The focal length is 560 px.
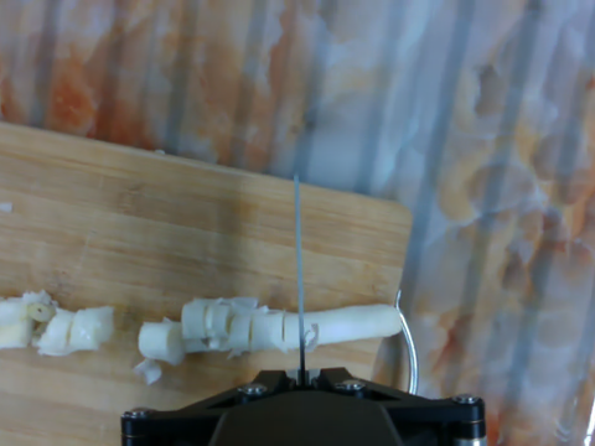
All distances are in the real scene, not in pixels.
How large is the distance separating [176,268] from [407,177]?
151 mm

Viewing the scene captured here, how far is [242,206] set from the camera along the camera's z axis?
13.03 inches

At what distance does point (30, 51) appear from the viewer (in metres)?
0.340

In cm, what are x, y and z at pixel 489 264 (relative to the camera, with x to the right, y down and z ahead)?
(12.1, 2.6, 35.2)

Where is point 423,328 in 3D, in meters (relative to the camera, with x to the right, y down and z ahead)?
(0.080, 0.068, 0.355)

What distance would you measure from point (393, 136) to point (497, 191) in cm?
7.4

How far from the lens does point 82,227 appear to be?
0.332m

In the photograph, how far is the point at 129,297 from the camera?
0.336 meters

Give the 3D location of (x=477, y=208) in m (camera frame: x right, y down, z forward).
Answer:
(0.113, -0.009, 0.348)

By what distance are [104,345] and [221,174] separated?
0.124 metres

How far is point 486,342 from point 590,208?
106mm

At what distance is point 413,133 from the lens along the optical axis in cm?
34.4

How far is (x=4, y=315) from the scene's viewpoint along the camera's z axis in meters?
0.321

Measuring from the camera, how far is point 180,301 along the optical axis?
1.102ft

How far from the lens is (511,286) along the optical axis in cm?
35.3

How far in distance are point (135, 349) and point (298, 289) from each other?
4.11 inches

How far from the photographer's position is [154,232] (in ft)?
1.090

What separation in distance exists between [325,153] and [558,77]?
0.149 metres
